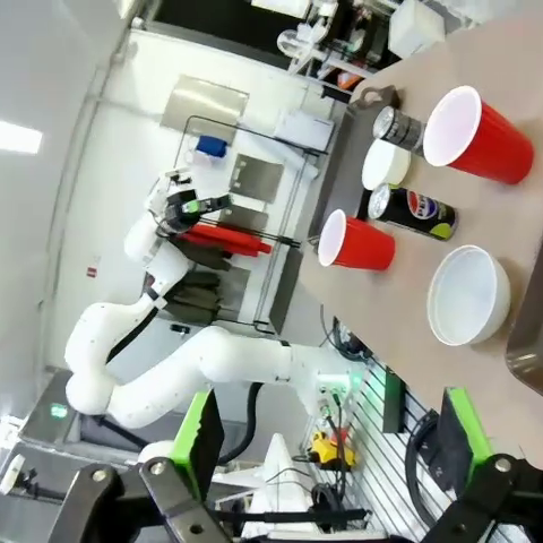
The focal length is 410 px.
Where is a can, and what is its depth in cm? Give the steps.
Location: (411, 209)
Opposite edges: (370, 197), (456, 225)
Size in the image = √((456 - 370)² + (225 - 197)²) = 90 px
Real size ≈ 12.4 cm
Distance from the camera = focal length · real size / size in the image = 410 · 12.4 / 90 = 56.5 cm
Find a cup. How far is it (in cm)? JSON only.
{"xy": [471, 138], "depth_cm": 38.0}
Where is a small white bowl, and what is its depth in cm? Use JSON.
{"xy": [468, 299], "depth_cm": 48.1}
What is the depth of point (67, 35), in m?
2.594
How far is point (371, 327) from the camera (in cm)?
70.2
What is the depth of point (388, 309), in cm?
66.7
